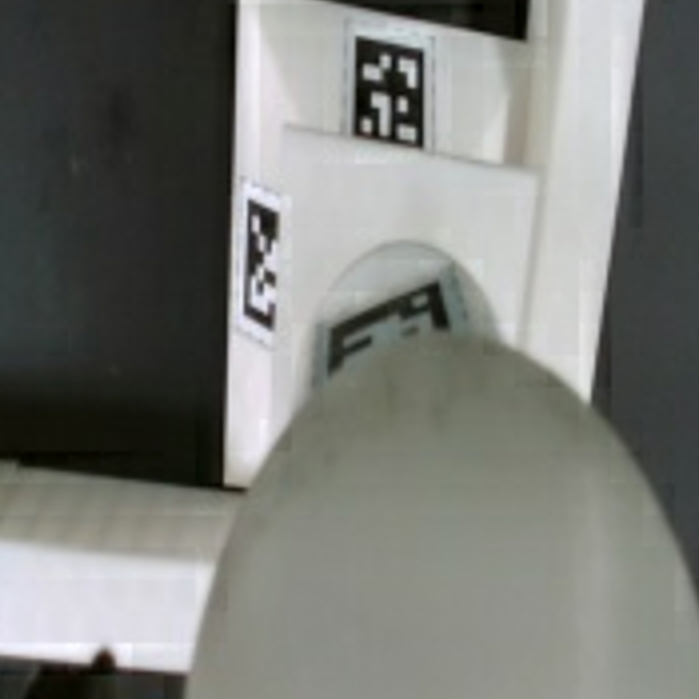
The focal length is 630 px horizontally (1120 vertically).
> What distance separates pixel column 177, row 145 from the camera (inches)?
7.6 inches
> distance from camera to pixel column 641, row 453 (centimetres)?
21.8 centimetres
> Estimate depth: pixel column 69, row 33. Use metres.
0.185 metres
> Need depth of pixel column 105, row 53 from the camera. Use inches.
7.4 inches
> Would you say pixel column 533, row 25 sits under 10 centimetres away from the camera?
no
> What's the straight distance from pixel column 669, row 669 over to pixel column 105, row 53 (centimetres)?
17.3 centimetres
